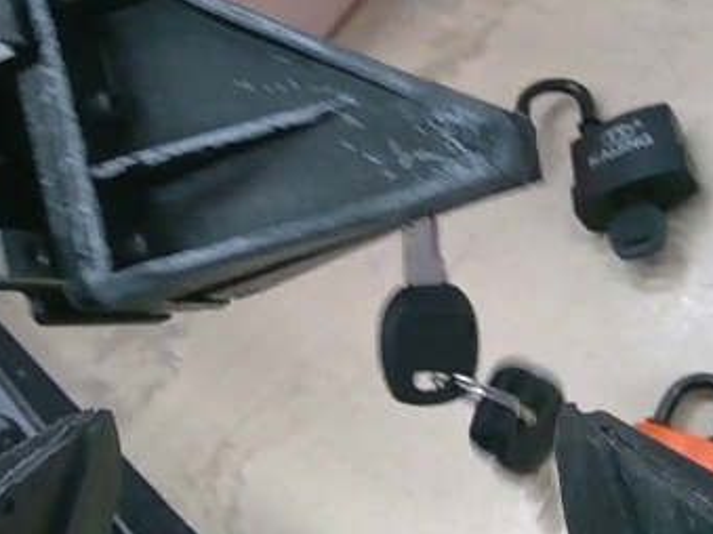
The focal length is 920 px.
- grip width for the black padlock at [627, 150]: 6 cm
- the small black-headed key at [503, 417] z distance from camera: 41 cm
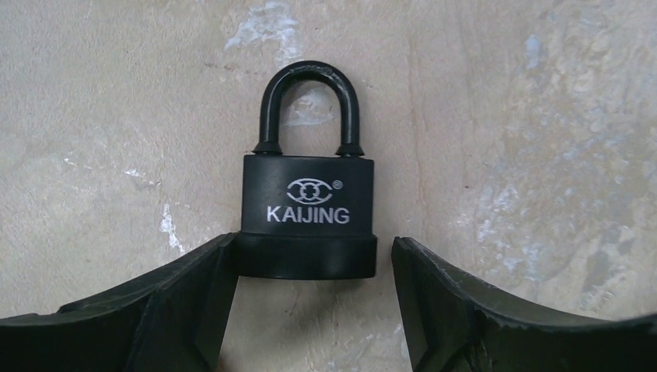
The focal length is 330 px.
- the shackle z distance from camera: 14 cm
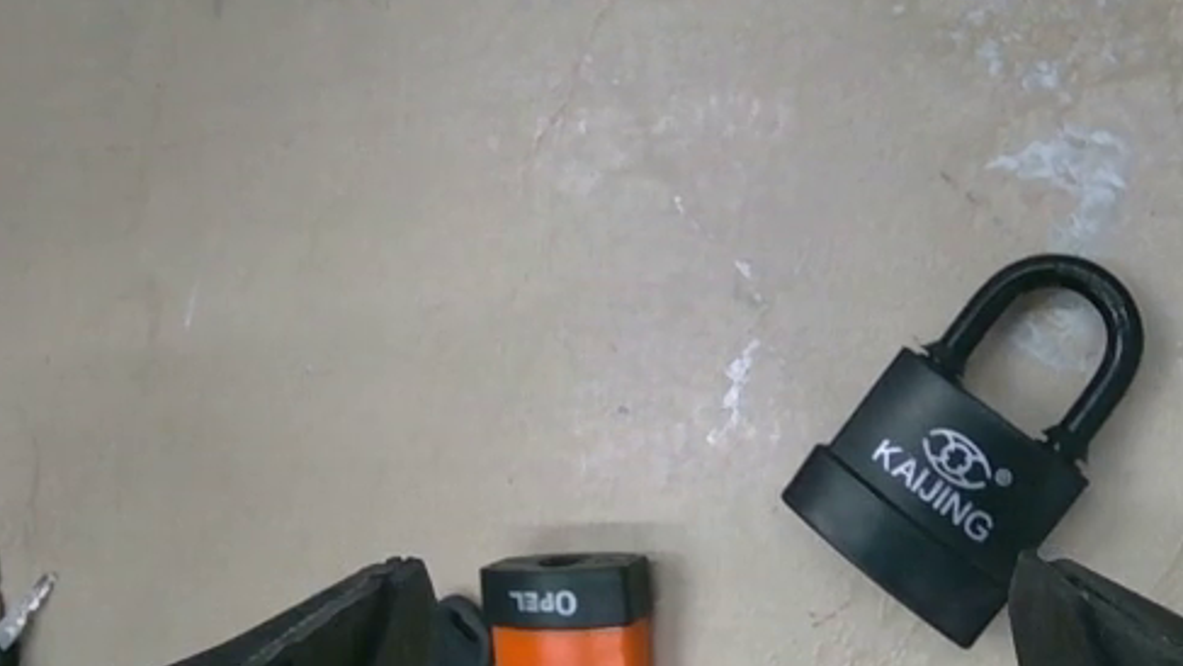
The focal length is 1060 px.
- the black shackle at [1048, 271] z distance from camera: 25 cm
